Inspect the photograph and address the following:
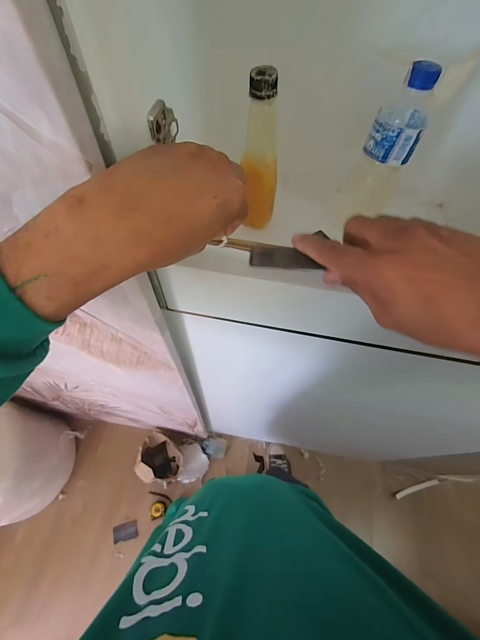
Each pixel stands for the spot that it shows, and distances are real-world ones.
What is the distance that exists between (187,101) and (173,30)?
75 millimetres

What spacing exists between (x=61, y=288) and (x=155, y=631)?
0.246m

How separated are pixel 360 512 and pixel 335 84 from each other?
5.268ft

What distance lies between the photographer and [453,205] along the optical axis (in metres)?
0.465

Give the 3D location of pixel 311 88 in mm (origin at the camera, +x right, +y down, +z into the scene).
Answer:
(107, -344, 410)

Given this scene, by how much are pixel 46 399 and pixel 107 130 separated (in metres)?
1.174

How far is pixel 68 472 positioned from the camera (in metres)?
1.280

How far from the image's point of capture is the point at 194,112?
0.419 m

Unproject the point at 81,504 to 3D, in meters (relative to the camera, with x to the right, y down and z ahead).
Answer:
(-0.723, 0.839, 1.259)

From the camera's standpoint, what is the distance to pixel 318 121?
1.419 feet

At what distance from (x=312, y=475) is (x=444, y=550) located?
635mm

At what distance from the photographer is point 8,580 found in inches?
42.74

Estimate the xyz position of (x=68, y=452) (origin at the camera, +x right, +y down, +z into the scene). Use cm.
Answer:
(-79.4, 61.3, 128.0)

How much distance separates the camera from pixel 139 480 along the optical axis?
1.306 meters

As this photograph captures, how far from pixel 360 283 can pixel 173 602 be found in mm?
292

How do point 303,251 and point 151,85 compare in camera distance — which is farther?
point 151,85

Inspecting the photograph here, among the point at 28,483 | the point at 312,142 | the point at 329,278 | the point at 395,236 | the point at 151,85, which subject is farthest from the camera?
the point at 28,483

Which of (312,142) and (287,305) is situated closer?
(287,305)

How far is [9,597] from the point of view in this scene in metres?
1.058

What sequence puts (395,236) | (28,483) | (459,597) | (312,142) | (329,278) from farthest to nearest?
(459,597) → (28,483) → (312,142) → (329,278) → (395,236)

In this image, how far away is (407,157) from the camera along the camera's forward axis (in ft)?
1.123

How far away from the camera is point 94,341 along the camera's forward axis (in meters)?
0.458

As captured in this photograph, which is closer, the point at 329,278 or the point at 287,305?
the point at 329,278
